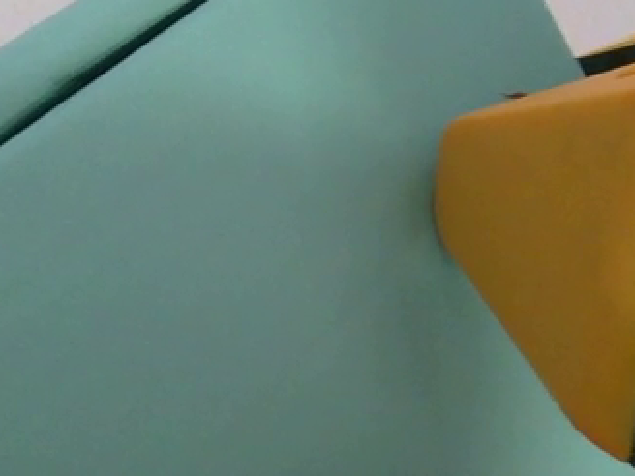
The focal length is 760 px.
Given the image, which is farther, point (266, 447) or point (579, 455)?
point (579, 455)

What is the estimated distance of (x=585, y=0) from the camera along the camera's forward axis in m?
0.19

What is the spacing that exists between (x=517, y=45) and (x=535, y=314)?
0.04 m

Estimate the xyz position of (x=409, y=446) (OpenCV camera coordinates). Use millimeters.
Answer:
(11, 26, 95)

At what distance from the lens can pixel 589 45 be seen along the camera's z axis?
19.1 cm

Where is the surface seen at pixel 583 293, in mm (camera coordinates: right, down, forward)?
(27, 6, 82)

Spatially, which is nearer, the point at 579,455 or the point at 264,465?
the point at 264,465

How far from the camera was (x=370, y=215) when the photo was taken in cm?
9.5

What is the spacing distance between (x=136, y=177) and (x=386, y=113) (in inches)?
1.35

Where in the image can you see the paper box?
(194, 372)

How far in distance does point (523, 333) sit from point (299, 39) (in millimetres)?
43

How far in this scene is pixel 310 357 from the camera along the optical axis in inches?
3.47

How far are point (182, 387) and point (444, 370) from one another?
0.04 m

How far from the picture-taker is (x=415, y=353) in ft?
0.32

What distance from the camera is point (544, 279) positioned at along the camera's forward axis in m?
0.09

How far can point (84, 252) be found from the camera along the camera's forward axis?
0.07 m

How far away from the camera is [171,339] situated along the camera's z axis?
0.08 m
